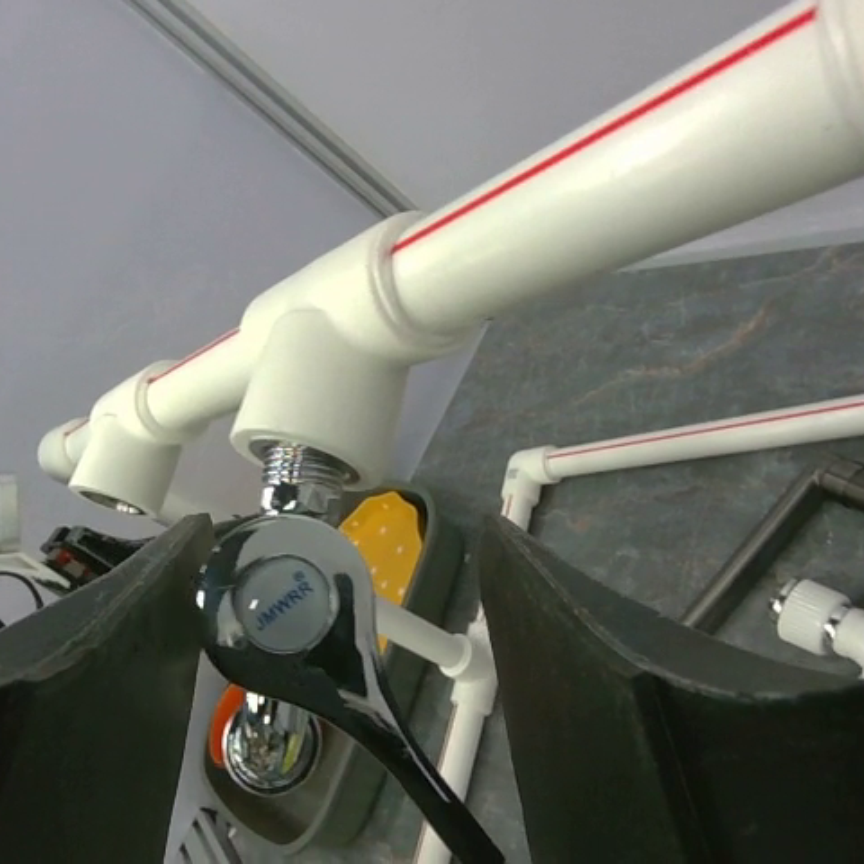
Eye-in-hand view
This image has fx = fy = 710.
**What's the approach-axis offset to the white pipe at x=812, y=99 from the fingertips?**
7 mm.

**Please check if the fingers are aligned to the white pipe at x=812, y=99 within 50 mm.
(A) No
(B) Yes**
A

